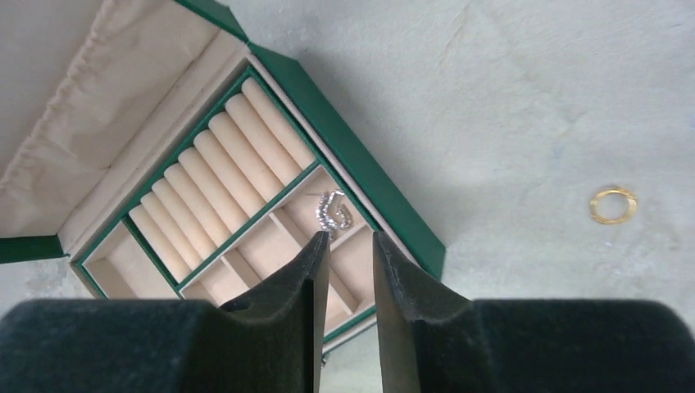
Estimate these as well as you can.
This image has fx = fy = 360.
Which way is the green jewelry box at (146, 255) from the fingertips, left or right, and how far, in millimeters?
left by 160 millimeters
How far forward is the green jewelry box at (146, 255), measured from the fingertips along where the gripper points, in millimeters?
approximately 57 millimeters
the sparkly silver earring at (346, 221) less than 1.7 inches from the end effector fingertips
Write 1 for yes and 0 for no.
0
